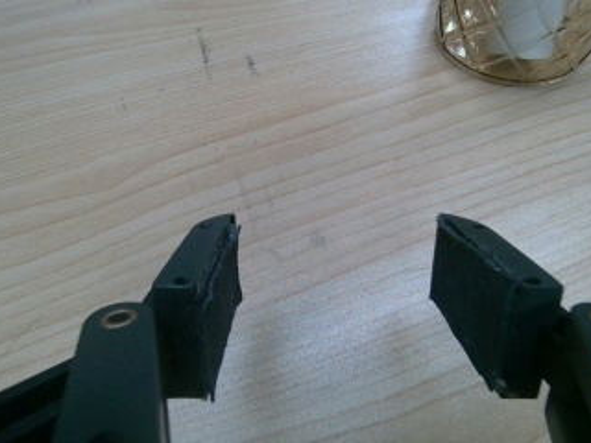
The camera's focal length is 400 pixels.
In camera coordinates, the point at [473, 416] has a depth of 0.12 m.
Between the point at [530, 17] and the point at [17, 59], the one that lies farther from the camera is the point at [17, 59].
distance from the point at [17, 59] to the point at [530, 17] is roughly 0.25 m
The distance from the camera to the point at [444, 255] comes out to 0.10 m.
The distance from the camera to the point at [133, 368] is 0.06 m.
